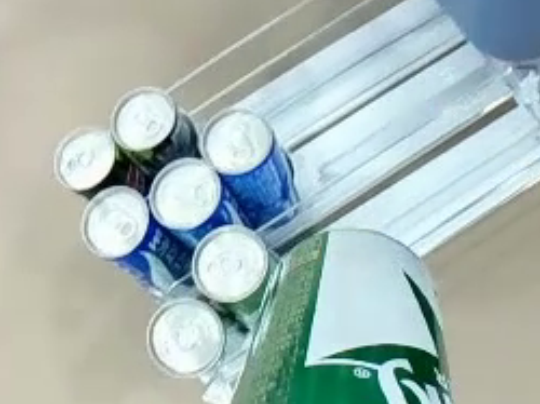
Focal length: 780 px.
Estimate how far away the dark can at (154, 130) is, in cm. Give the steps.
True size ≈ 5.2 cm
Edges: (127, 152), (181, 109)
Size in the image = sqrt((181 - 127)^2 + (152 - 109)^2) = 69 px
Depth = focal length * true size / size in the image = 780 * 5.2 / 69 = 58.8 cm
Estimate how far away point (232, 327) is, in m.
0.575
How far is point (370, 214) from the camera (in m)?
0.651
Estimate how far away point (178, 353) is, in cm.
50.2
